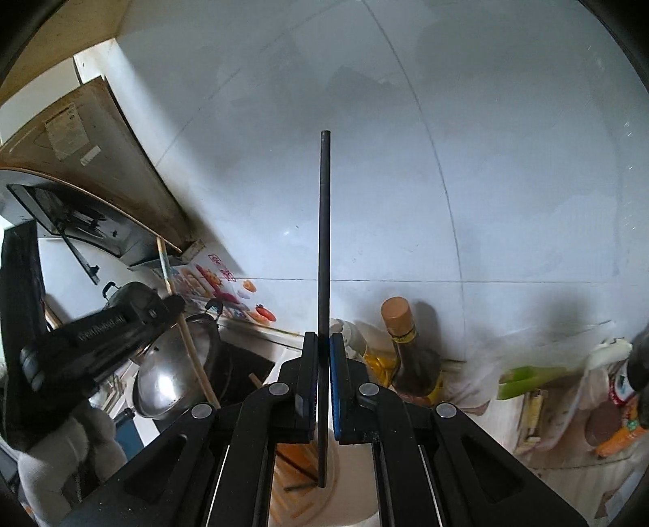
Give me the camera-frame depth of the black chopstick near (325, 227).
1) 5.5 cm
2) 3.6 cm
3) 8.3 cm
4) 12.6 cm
4) 12.6 cm
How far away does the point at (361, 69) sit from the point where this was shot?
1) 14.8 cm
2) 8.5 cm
1) 14.8 cm
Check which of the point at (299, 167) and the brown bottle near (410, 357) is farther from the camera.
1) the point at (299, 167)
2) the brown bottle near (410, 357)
2) the brown bottle near (410, 357)
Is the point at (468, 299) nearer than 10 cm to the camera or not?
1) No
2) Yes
1) No
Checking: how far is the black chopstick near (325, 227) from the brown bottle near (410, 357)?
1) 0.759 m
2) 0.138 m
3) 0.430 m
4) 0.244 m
4) 0.244 m
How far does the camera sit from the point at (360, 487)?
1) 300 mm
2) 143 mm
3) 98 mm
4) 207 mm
4) 207 mm
